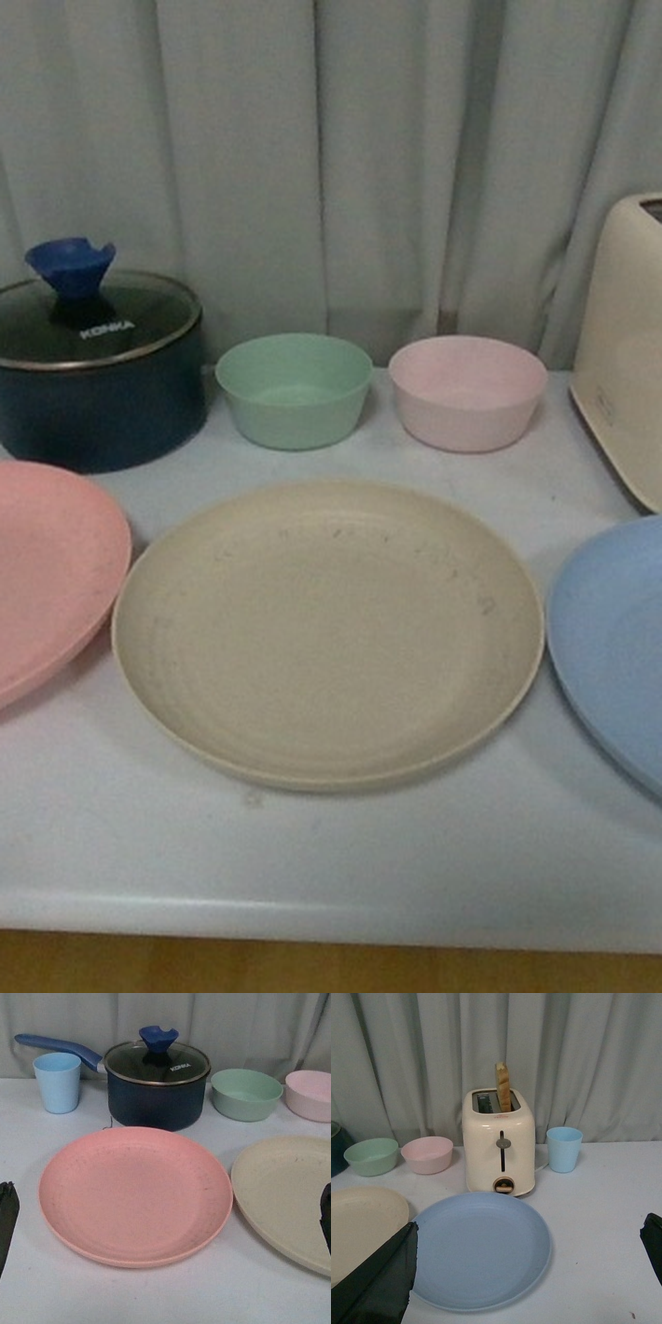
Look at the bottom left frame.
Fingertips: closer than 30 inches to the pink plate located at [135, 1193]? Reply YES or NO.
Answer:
YES
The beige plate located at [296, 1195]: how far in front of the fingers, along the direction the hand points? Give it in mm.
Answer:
Something like 262 millimetres.
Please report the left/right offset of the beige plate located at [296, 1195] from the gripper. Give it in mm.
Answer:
Maybe 199 millimetres right.
